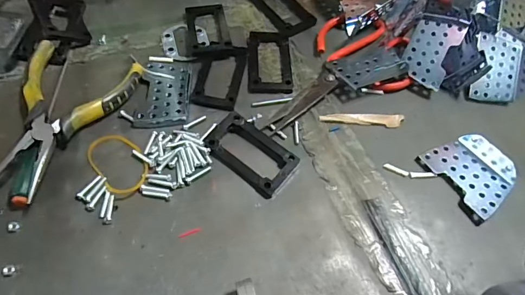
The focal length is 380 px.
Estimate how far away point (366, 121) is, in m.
0.352
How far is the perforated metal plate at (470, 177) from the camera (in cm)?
32.3
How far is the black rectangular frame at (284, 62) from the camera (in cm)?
37.9
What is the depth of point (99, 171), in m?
0.307
